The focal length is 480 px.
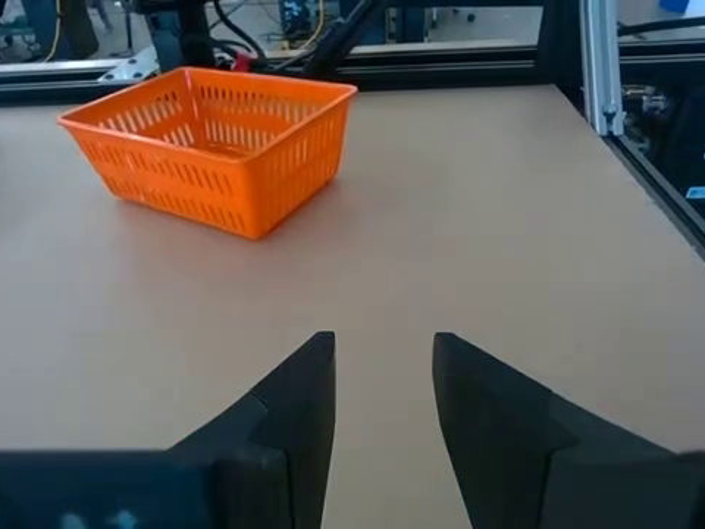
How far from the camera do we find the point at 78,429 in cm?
17.7

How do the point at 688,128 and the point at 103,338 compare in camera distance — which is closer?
the point at 103,338

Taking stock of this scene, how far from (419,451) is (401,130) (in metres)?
0.27

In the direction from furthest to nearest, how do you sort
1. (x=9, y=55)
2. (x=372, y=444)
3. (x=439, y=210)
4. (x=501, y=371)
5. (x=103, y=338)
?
1. (x=9, y=55)
2. (x=439, y=210)
3. (x=103, y=338)
4. (x=372, y=444)
5. (x=501, y=371)

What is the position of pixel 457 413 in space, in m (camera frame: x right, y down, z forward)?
(0.019, 0.028, 0.088)

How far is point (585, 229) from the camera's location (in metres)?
0.26

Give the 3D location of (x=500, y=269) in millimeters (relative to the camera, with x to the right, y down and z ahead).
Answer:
(72, 3, 236)

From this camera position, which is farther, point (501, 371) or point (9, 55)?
point (9, 55)

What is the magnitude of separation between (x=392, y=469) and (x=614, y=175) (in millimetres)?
240

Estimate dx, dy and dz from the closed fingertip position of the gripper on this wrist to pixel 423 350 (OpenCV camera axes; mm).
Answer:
(22, 16, 89)

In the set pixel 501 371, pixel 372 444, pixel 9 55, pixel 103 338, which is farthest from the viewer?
pixel 9 55

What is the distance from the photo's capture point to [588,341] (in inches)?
7.76

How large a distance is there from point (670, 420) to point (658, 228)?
124 millimetres

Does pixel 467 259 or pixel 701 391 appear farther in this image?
pixel 467 259

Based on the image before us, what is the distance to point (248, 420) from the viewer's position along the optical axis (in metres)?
0.06

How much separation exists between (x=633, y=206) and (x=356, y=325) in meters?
0.18

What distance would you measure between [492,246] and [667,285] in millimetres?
80

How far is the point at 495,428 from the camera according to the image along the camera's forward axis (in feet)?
0.24

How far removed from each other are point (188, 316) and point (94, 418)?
2.32 inches

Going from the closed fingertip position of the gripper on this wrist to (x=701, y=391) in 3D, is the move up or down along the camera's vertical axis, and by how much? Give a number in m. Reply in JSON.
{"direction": "down", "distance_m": 0.027}

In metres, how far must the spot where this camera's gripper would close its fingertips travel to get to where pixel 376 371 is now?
0.09

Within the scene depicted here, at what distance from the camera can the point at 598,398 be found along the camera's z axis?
0.18m

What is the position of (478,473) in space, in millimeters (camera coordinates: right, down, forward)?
(21, 35, 79)

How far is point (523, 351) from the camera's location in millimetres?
195

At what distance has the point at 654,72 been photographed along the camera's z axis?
0.42m

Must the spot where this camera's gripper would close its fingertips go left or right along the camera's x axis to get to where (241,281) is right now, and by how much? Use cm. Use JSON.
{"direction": "left", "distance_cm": 6.4}

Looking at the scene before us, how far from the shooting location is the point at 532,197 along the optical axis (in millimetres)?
284
